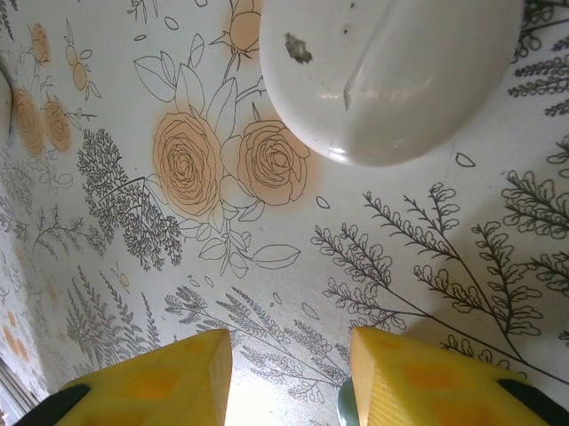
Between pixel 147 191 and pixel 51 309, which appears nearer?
pixel 147 191

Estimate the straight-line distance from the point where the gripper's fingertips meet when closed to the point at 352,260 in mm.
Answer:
28

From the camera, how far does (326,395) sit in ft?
0.383

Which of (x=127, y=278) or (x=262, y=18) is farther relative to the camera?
(x=127, y=278)

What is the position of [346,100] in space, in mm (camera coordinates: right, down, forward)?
(11, -21, 64)

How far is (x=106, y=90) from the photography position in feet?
0.486

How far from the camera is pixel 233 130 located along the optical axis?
0.110m

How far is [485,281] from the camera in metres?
0.077

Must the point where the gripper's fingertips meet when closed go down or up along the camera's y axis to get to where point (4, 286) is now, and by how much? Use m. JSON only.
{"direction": "down", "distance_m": 0.040}

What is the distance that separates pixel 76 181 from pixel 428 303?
18.6 centimetres

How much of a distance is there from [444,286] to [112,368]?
7.6 cm

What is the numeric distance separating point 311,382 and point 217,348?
0.056 meters

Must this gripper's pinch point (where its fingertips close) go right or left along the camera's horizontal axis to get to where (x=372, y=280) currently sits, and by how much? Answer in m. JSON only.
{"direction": "right", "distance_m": 0.022}

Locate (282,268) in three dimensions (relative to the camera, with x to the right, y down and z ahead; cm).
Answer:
(-0.2, 1.8, 11.3)

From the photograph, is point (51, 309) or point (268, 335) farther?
point (51, 309)

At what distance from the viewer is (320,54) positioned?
64 millimetres

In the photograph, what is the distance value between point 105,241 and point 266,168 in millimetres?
125

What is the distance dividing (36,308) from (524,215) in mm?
367

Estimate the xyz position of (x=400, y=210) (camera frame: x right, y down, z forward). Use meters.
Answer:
(0.028, 0.000, 0.085)

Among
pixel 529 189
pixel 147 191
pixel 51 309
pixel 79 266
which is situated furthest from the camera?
pixel 51 309

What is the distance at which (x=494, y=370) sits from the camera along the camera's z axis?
6.6 centimetres

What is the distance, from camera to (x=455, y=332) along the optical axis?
0.085 meters

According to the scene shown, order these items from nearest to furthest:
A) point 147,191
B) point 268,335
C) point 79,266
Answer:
point 268,335 < point 147,191 < point 79,266

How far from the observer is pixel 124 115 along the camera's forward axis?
0.145 metres

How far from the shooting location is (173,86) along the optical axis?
0.399ft

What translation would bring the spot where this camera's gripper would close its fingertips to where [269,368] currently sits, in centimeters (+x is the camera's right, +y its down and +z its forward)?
(-0.8, 2.4, 3.8)

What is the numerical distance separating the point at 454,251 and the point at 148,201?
4.80 inches
